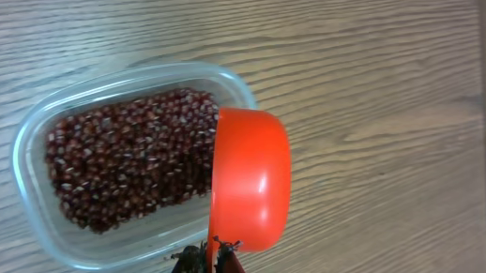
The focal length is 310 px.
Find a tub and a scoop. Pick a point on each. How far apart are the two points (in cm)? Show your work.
Tub: pixel (30, 204), depth ≈ 17.2 cm
Scoop: pixel (249, 180), depth ≈ 10.8 cm
Difference in the image plane ≈ 11.9 cm
Depth difference = 17.2 − 10.8 = 6.4 cm
Distance = √(difference in the image plane² + depth difference²) = √(11.9² + 6.4²) = 13.5 cm
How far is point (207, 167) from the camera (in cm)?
25.2
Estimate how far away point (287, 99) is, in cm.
30.9
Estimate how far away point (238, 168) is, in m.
0.11
